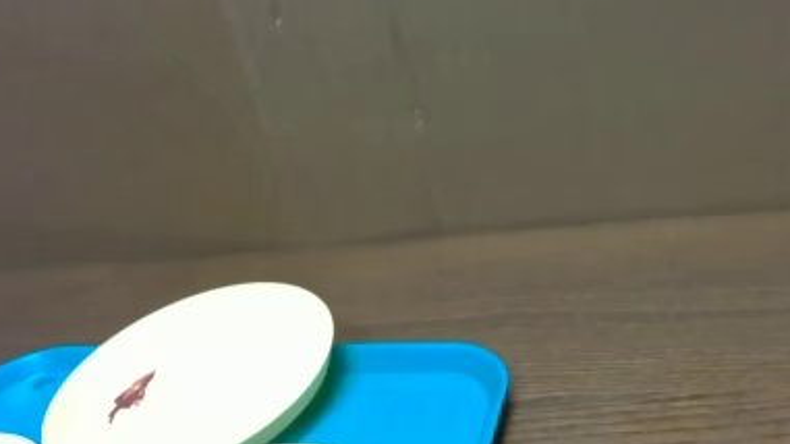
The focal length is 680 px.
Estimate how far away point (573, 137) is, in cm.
58.7
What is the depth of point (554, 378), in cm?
42.4
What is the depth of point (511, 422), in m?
0.393
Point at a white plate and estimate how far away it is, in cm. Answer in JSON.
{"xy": [200, 380], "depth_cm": 46.9}
